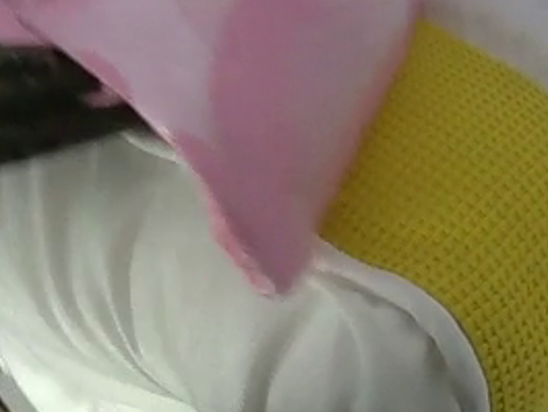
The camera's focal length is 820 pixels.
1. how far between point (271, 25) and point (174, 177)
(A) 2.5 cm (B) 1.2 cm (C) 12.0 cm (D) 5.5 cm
(A)
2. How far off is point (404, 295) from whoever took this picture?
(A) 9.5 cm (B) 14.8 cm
(A)
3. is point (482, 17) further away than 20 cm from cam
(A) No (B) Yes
(A)
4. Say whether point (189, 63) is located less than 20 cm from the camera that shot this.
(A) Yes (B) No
(A)
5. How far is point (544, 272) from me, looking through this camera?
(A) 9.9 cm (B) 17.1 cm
(A)
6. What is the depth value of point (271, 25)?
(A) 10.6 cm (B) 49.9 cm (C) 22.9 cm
(A)
